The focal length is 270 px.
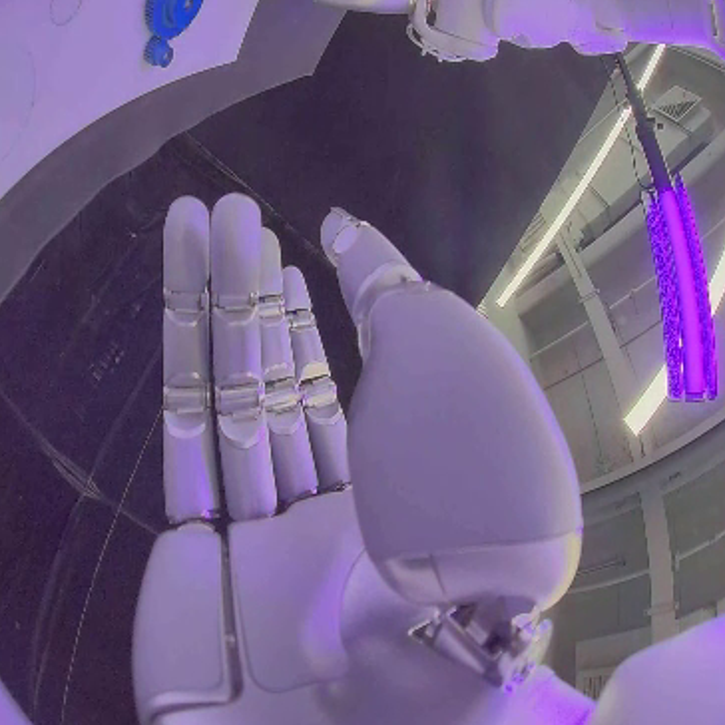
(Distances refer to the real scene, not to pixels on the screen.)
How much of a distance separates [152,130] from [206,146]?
0.753 m

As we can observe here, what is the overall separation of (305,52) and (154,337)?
640 millimetres

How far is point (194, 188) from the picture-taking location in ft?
2.218

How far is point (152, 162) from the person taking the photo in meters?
0.569

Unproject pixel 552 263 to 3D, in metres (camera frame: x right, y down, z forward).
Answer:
(2.220, -0.874, 2.572)

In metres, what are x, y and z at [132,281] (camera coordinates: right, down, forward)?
(-0.586, -0.148, 0.524)

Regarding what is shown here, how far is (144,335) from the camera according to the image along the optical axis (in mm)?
535

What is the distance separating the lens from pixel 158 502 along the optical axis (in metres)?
0.514

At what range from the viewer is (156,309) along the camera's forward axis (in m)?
0.564

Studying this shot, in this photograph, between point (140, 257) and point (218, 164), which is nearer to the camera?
point (140, 257)

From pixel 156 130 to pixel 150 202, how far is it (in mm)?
560

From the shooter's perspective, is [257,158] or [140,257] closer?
[140,257]

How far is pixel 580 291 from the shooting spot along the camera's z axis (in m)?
1.980

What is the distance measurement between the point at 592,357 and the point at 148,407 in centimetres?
317.6

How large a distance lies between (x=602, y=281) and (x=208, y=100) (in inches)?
118.35

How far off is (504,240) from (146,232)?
1.268 meters

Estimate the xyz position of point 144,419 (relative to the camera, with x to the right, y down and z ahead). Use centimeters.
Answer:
(-51.2, 11.9, 51.2)

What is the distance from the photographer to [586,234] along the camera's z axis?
2235mm

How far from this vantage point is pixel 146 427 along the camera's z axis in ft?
1.686

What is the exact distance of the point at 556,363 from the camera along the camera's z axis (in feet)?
8.188
